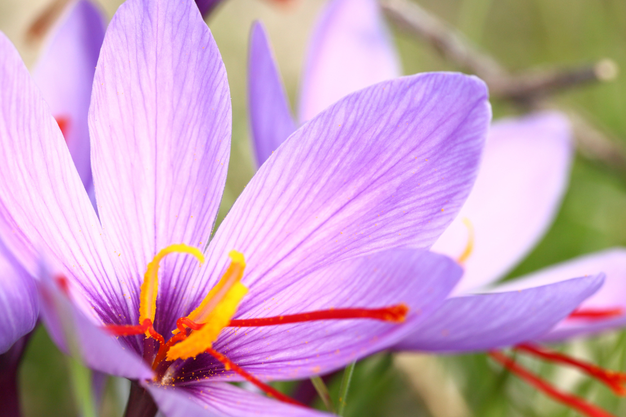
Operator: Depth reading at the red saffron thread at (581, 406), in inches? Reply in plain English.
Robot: 4.9 inches from the camera.
